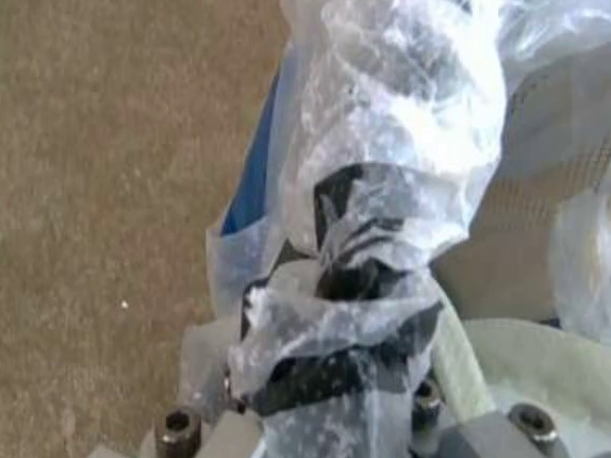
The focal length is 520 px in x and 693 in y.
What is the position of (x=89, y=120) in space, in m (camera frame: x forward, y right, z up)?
(0.424, -0.180, 0.067)

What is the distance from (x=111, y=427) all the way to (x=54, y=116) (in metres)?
0.20

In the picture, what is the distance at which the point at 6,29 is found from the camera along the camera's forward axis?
438 mm

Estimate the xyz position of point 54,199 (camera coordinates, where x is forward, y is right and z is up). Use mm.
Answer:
(380, -190, 17)

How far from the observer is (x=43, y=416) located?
30.9 cm

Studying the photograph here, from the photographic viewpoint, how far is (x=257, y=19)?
55.5 cm

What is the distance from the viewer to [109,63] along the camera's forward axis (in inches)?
18.10

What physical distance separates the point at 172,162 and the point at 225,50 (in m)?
0.13

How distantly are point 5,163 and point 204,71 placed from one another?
18.9 centimetres

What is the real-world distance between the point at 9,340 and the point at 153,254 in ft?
0.36

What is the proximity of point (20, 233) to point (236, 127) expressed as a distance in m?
0.20

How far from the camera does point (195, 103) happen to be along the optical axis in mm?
471

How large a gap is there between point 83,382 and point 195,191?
0.496 feet

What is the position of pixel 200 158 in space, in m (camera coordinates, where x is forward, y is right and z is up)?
(0.444, -0.091, 0.045)

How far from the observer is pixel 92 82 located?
443 mm

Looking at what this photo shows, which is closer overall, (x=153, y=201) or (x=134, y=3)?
(x=153, y=201)

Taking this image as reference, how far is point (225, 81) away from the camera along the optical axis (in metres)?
0.50

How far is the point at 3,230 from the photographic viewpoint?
1.163 ft

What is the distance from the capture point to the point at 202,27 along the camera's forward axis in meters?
0.52
